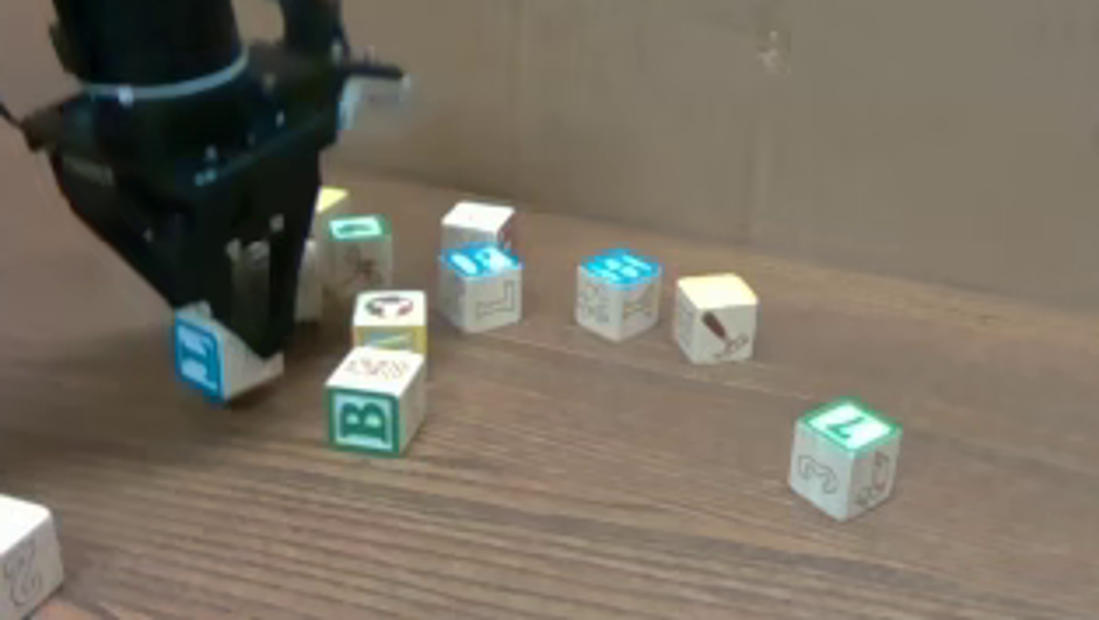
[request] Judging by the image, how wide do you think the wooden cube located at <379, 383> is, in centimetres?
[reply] The width of the wooden cube located at <379, 383> is 3.7 centimetres.
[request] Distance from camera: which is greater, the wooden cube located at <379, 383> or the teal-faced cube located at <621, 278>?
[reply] Of the wooden cube located at <379, 383> and the teal-faced cube located at <621, 278>, the one with the larger depth is the teal-faced cube.
